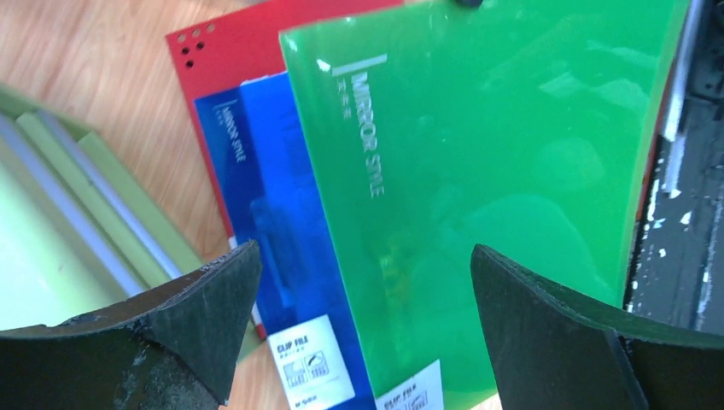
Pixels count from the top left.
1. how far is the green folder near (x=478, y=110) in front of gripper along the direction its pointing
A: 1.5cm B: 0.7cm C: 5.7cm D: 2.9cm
C
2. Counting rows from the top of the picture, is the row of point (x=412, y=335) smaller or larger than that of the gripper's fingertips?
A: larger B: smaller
A
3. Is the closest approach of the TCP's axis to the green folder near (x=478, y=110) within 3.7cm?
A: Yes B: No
B
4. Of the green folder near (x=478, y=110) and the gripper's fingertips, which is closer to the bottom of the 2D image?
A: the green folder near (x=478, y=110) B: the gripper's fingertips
B
